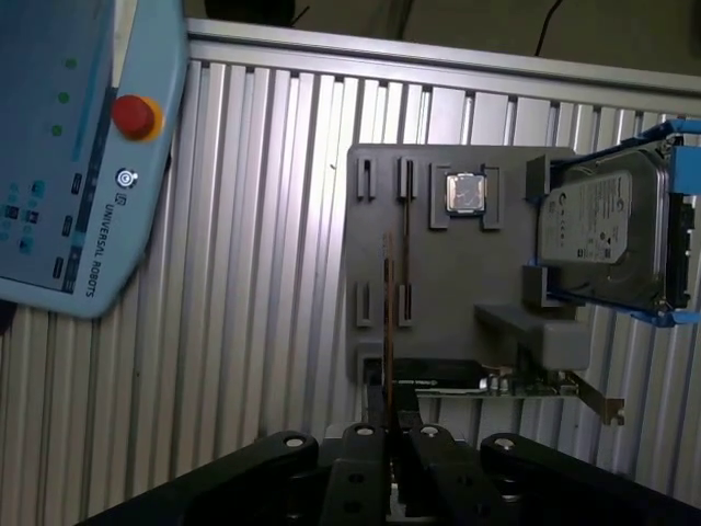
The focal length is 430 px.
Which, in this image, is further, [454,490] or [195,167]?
[195,167]

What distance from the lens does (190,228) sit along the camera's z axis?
1.277ft

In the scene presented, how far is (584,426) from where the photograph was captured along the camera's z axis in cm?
40.8

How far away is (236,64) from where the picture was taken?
0.38 meters

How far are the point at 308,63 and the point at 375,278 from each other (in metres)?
0.20

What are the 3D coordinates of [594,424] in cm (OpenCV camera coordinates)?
(23.1, 14.9, 40.8)

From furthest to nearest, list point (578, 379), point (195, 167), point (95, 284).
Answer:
point (195, 167) > point (95, 284) > point (578, 379)

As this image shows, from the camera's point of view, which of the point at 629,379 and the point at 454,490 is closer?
the point at 454,490

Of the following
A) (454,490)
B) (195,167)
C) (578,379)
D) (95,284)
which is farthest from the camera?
(195,167)

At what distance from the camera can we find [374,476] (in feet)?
0.30

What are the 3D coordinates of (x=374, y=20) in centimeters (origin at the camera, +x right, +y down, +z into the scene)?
(6.2, -67.7, 117.7)

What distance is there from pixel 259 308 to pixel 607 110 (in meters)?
0.36

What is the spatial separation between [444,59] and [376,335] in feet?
0.83

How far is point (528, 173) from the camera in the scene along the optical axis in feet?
1.24

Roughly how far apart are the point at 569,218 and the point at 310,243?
214 mm

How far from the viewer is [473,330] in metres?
0.39

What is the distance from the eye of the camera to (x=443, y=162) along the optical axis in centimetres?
37.3

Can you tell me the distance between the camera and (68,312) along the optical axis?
360mm

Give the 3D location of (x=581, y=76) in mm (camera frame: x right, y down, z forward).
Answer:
(207, -172, 386)

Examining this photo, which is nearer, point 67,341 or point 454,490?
point 454,490

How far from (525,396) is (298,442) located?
0.26 meters

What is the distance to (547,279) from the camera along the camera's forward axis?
1.206 ft

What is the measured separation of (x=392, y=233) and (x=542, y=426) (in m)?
0.23
